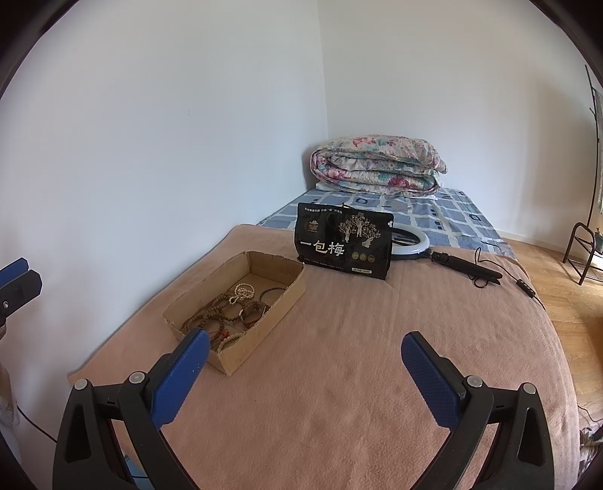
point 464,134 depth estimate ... 112.5 cm
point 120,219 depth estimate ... 39.4 cm
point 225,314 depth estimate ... 43.2 cm
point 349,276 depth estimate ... 52.7 cm
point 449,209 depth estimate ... 96.3 cm
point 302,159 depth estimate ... 120.1 cm
